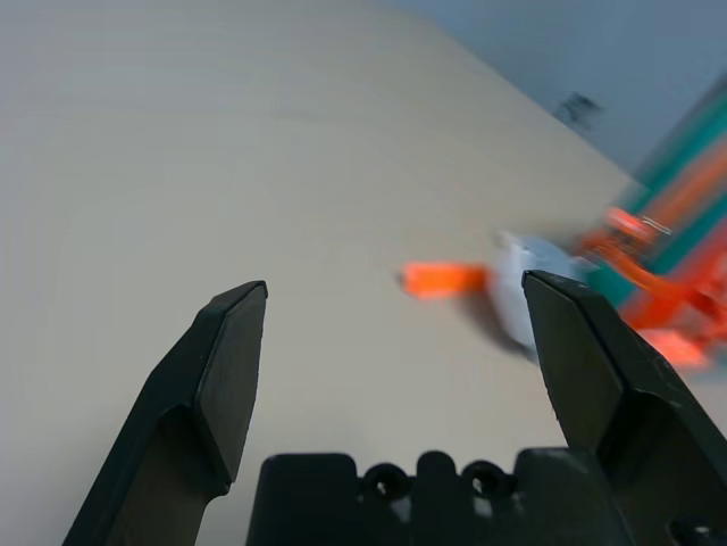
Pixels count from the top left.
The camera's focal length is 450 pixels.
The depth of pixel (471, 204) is 22 inches.
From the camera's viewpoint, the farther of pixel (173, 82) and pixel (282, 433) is pixel (173, 82).
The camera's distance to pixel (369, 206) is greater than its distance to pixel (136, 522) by 16 inches.
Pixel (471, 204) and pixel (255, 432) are 16 inches apart.
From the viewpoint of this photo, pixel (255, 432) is 10 inches away.
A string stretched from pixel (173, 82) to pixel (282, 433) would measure 16 inches.
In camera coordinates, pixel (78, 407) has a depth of 9 inches.
